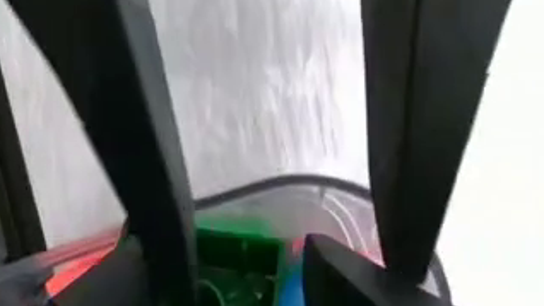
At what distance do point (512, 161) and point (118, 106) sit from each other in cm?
18.1

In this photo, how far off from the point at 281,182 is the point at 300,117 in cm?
2.7

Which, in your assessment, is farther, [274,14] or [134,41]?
[274,14]

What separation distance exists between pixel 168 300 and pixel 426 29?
0.063 meters

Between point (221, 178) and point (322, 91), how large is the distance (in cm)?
5.3

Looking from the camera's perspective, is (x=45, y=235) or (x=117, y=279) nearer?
(x=117, y=279)

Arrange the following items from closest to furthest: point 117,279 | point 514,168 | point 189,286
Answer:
1. point 117,279
2. point 189,286
3. point 514,168

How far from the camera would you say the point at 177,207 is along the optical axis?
0.296 feet

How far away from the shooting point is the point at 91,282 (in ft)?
0.251

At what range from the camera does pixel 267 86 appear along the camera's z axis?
22.8cm

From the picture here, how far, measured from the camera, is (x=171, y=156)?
0.295ft

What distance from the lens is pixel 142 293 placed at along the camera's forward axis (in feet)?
0.262

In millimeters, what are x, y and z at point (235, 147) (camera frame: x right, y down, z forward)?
(-16, -2, 229)

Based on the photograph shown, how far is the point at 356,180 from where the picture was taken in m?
0.227

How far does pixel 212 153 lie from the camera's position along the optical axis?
23.0cm

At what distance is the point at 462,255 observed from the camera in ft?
0.743

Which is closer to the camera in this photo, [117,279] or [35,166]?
[117,279]

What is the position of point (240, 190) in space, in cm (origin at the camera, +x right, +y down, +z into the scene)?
(-1.4, 1.5, 23.0)

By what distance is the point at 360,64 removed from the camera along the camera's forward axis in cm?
22.5

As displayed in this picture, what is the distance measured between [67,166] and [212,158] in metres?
0.065

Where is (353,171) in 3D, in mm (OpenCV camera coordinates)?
(31, 7, 227)

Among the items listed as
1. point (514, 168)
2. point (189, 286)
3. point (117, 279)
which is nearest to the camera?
point (117, 279)

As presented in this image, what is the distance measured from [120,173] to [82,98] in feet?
0.045
